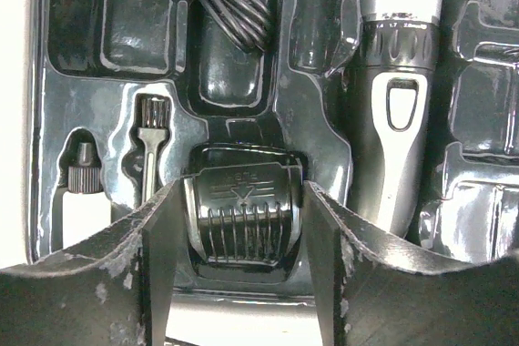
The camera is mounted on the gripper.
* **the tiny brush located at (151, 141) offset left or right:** Left 4.0 centimetres.
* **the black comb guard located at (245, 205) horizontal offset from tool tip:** Right 0.1 centimetres.
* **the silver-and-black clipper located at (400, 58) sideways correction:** Right 6.9 centimetres.
